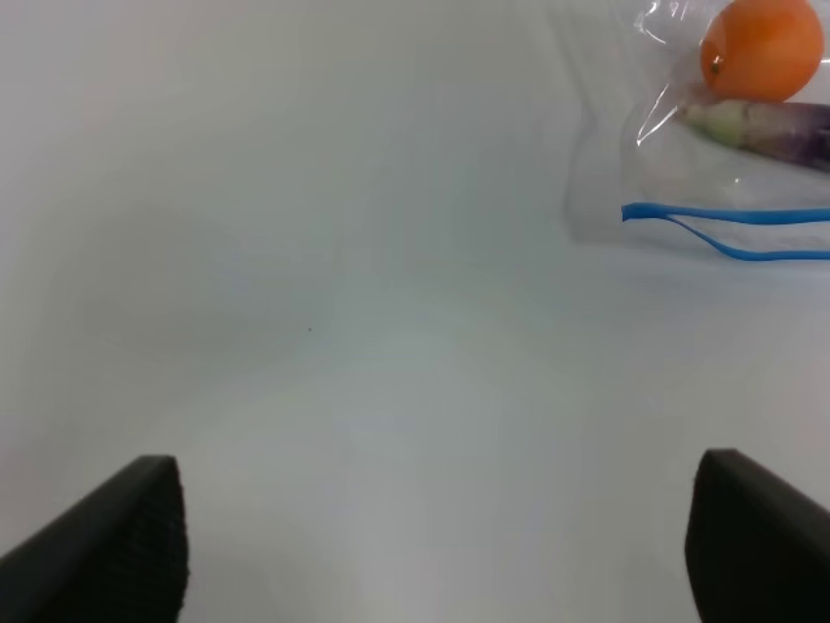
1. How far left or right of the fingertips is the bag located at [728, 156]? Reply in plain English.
I'd say 19.1 cm right.
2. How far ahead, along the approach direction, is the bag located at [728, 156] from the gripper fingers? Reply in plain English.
Approximately 39.3 cm.
